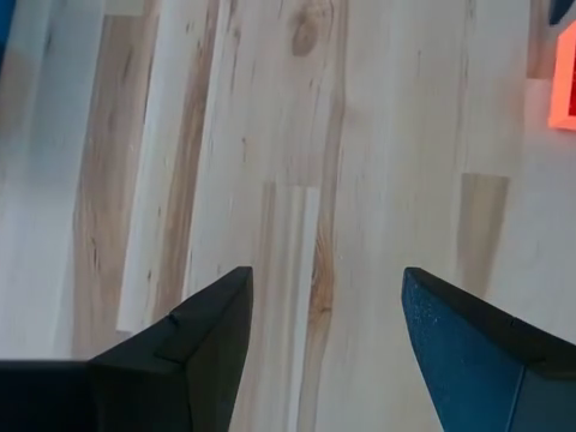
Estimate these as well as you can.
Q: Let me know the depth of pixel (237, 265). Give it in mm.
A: approximately 269 millimetres
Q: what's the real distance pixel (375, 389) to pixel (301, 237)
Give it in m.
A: approximately 0.112 metres
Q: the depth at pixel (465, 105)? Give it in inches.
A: approximately 10.3 inches
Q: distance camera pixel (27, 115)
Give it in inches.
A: approximately 11.6 inches
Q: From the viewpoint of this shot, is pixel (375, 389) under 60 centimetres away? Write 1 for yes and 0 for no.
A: 1
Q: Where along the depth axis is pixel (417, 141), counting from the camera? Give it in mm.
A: approximately 264 millimetres
